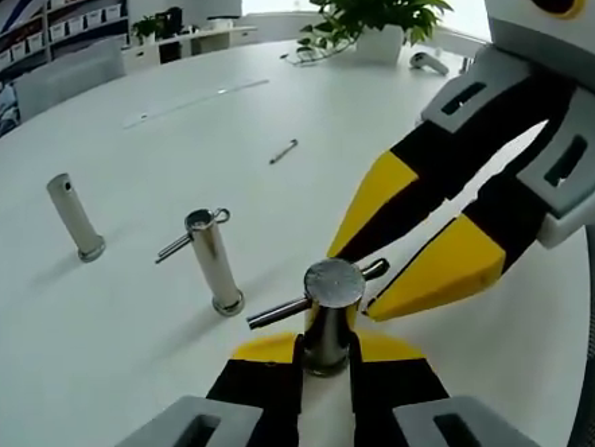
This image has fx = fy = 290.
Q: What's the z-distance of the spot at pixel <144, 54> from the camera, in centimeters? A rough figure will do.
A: The camera is 204 cm from the spot at pixel <144, 54>.
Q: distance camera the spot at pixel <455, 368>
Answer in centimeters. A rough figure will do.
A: Somewhere near 12 cm.
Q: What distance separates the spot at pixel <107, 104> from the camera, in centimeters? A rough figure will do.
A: Maybe 49 cm.
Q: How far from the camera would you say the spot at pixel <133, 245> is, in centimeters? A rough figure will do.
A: Roughly 19 cm from the viewpoint.
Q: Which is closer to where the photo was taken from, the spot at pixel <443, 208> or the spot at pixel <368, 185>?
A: I'd say the spot at pixel <368, 185>.
